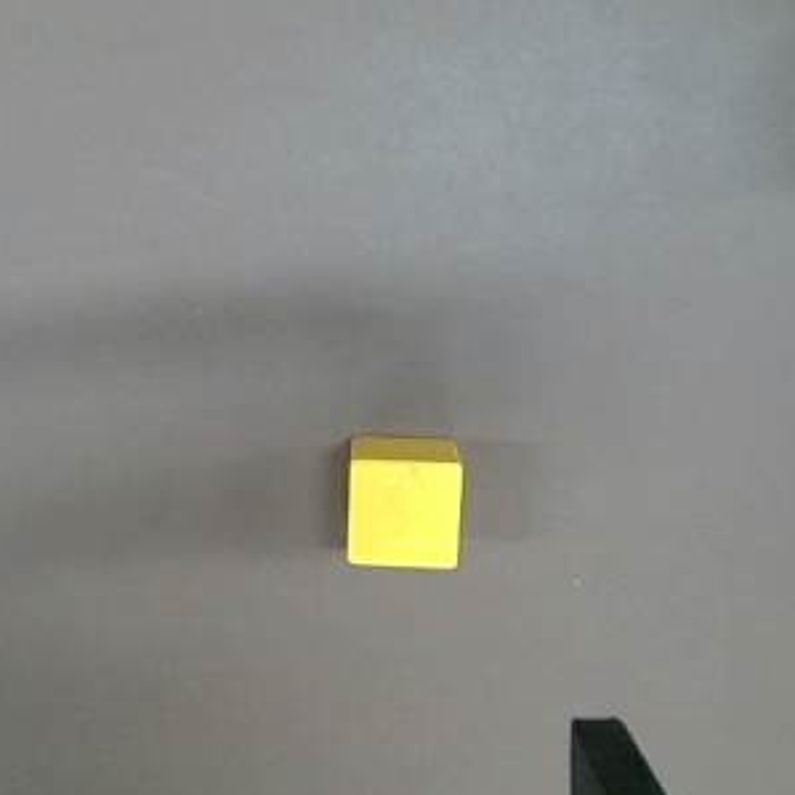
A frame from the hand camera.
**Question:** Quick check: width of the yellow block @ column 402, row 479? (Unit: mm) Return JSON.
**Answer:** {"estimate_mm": 49}

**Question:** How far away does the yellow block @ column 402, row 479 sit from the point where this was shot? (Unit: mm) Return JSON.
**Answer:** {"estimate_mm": 454}

